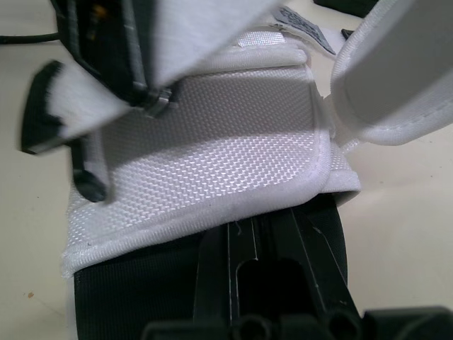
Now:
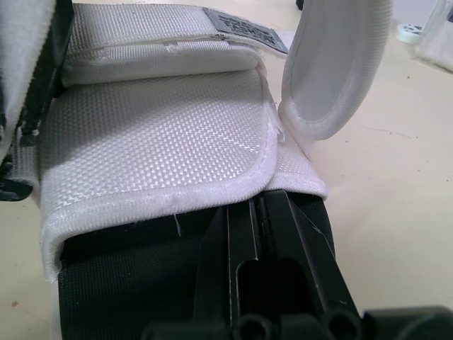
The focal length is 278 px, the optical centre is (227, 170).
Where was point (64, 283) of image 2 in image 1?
[85, 286]
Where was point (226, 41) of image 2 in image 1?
moved
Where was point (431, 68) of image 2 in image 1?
out of view
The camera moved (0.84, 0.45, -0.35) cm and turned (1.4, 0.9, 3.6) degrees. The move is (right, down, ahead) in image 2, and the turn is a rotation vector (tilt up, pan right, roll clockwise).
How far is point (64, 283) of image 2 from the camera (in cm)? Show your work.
Match in image 1: (85, 286)
Lens distortion: small
With the camera's turn undone = (85, 286) rotated by (-1.4, -0.9, -3.6) degrees = (86, 304)
Parallax in x = 86 - 64 = 22 px
Pixels from centre = 86 - 227 = -141 px
Depth = (focal length · move right - pixels from centre · move ahead) / parallax = (278 · 0.84 - (-141) · (-0.35)) / 22 = (233.52 - 49.35) / 22 = 184.17 / 22 = 8.4 cm
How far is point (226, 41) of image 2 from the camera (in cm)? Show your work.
Match in image 1: it moved, so can't triangulate
Depth by eye ≈ 9.4 cm
